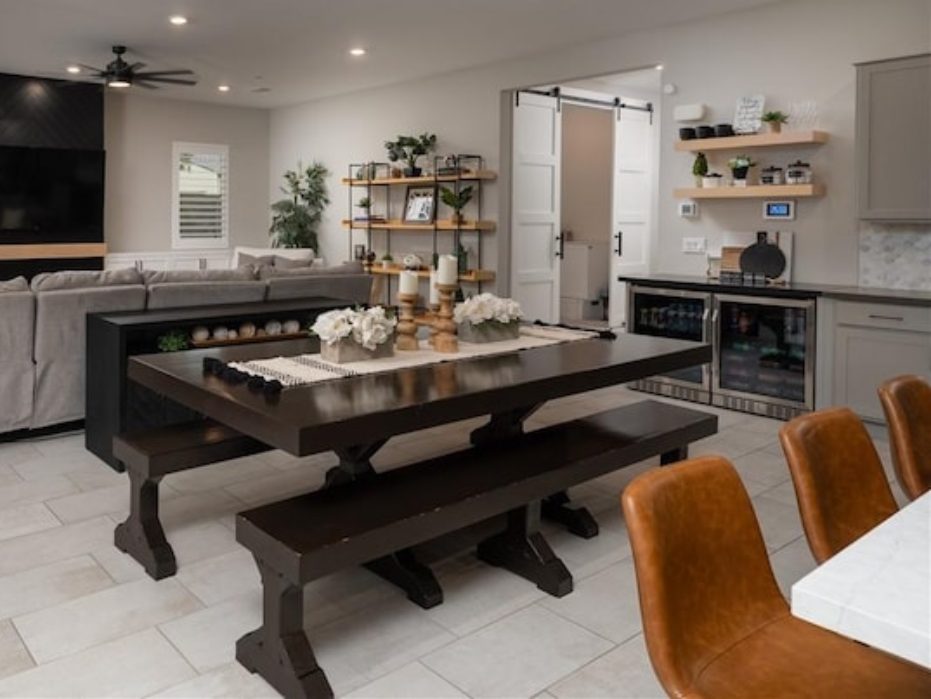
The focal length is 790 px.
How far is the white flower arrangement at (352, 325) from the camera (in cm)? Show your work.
Endpoints: (310, 327), (395, 327)
Actual size ≈ 32.0 cm
Apparent size = 395 − 310 = 85 px
Distance from the camera = focal length × actual size ÷ apparent size = 790 × 32.0 ÷ 85 = 297.4 cm
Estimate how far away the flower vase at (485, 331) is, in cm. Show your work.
Endpoints: (457, 333), (519, 331)
Actual size ≈ 26.9 cm
Apparent size = √((519 − 457)² + (333 − 331)²) = 62 px
Distance from the camera = focal length × actual size ÷ apparent size = 790 × 26.9 ÷ 62 = 342.8 cm
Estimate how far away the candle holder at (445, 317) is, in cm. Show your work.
Endpoints: (444, 284), (444, 352)
Actual size ≈ 27.9 cm
Apparent size = 352 − 284 = 68 px
Distance from the camera = focal length × actual size ÷ apparent size = 790 × 27.9 ÷ 68 = 324.1 cm
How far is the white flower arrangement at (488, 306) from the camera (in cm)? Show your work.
Endpoints: (454, 309), (521, 308)
Actual size ≈ 28.6 cm
Apparent size = √((521 − 454)² + (309 − 308)²) = 67 px
Distance from the camera = focal length × actual size ÷ apparent size = 790 × 28.6 ÷ 67 = 337.2 cm
